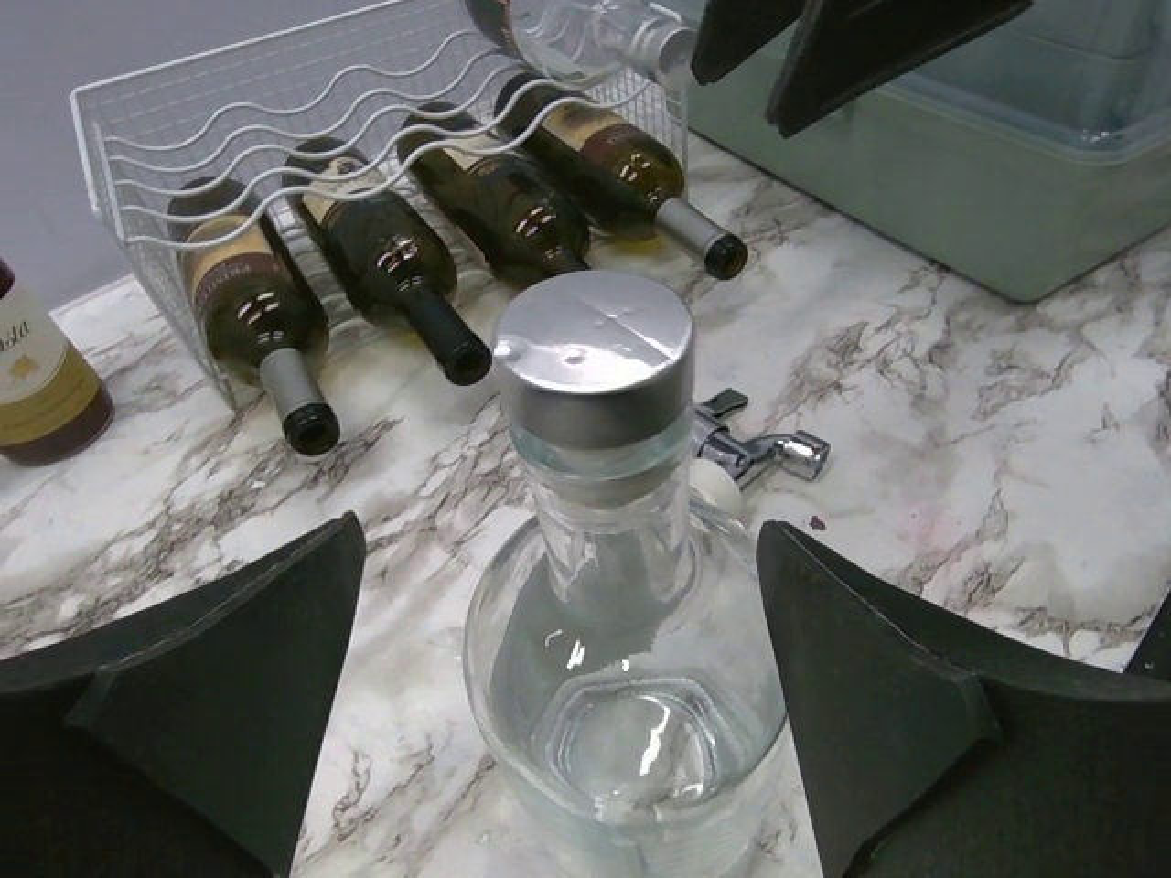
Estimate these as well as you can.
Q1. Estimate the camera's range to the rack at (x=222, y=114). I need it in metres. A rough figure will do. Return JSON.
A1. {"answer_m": 0.52}

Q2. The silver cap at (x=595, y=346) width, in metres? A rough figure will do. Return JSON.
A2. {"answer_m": 0.03}

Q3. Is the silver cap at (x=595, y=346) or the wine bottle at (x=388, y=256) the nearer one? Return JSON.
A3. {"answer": "silver cap"}

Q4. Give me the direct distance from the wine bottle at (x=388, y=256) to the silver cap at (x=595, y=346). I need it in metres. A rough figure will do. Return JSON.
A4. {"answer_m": 0.38}

